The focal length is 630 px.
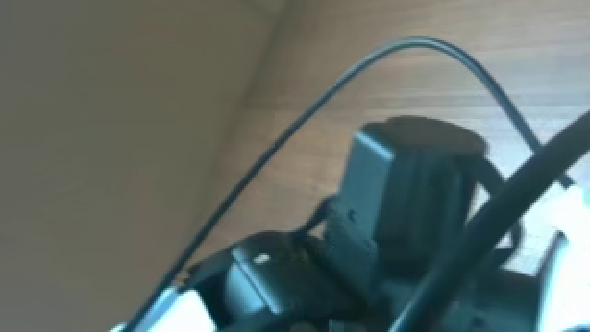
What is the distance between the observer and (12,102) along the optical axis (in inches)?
33.46

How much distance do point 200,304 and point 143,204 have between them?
0.688 m

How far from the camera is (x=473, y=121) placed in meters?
0.645

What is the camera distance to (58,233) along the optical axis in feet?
2.959

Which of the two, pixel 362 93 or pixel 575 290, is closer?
pixel 575 290

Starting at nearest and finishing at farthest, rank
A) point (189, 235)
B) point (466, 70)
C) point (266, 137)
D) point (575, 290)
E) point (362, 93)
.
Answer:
1. point (575, 290)
2. point (466, 70)
3. point (362, 93)
4. point (266, 137)
5. point (189, 235)

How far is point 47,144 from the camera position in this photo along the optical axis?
34.63 inches

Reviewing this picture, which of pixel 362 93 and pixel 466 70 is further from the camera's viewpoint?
pixel 362 93

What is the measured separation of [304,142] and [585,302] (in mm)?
601

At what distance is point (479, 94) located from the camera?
0.653 m

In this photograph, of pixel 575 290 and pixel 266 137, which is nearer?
pixel 575 290

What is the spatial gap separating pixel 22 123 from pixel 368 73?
47.1cm

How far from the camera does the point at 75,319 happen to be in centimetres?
93.4

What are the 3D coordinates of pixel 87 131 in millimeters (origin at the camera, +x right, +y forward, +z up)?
(-294, 905, 51)

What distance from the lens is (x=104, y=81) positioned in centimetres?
91.0

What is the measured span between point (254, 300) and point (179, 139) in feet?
2.350

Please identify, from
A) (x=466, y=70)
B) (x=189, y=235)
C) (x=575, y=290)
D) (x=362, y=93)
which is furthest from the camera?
(x=189, y=235)

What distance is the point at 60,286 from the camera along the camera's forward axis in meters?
0.913

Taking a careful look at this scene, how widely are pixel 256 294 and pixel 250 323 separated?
0.014 meters

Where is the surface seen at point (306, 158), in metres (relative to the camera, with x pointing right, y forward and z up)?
(0.017, 0.844, 0.011)

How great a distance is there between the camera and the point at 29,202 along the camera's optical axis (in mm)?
877

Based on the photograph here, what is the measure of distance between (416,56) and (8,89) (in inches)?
21.23

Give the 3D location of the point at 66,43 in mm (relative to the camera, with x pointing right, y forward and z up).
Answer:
(-317, 877, 172)
